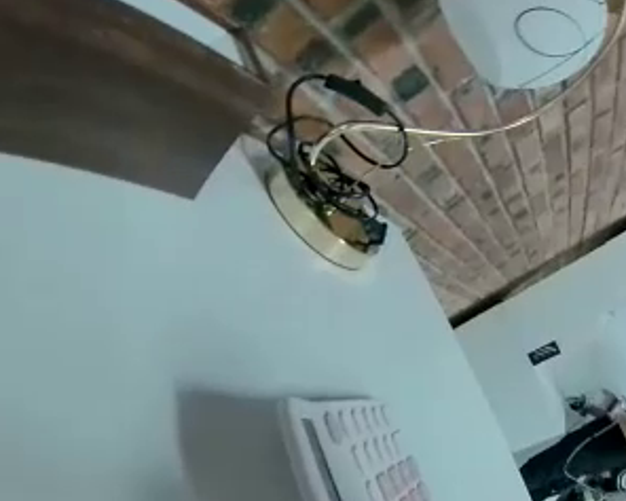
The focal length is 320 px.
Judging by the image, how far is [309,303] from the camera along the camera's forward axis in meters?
0.269

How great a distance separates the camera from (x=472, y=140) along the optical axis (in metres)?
0.501

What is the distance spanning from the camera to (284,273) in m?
0.271

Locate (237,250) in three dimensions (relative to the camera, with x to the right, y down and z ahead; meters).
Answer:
(-0.056, -0.001, 0.251)

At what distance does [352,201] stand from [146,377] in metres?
0.264

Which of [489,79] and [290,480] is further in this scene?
[489,79]

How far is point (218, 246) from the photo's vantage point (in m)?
0.240

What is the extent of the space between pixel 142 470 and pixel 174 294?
0.098 metres

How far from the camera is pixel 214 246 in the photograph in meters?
0.236

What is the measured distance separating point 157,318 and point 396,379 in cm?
21.6

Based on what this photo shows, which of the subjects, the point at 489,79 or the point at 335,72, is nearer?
the point at 489,79

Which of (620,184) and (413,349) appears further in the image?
(620,184)

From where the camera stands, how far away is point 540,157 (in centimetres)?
56.5

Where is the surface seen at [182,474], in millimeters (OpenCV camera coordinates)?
(-63, 91, 117)

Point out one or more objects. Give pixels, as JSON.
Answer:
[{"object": "calculator", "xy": [360, 497]}]

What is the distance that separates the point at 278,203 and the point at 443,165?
0.340m

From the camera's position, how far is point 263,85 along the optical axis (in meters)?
0.201

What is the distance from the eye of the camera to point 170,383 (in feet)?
0.479
